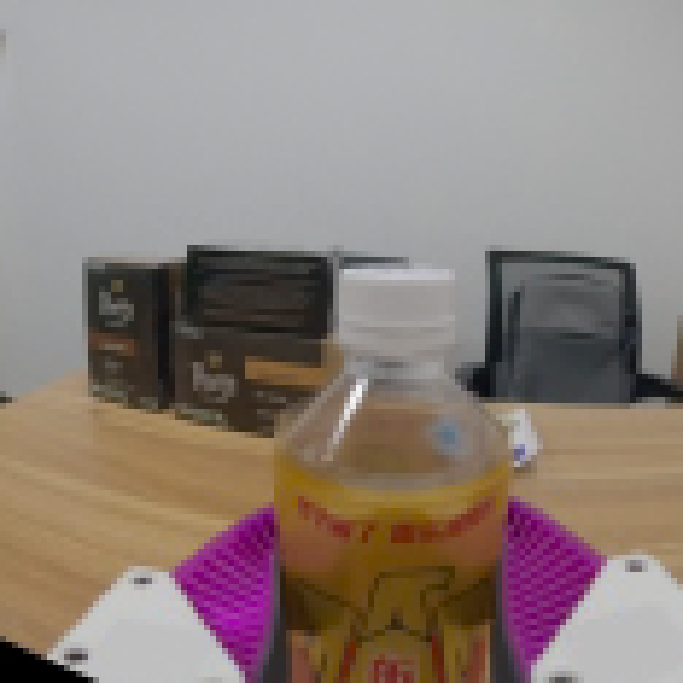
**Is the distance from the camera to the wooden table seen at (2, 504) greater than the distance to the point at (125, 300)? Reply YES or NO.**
NO

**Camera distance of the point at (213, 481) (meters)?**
0.38 m

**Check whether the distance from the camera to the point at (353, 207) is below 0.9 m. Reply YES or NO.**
NO

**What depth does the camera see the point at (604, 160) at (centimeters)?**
141 cm

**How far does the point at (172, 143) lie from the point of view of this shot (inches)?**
63 in

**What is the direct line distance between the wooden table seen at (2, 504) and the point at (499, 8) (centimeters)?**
176 cm

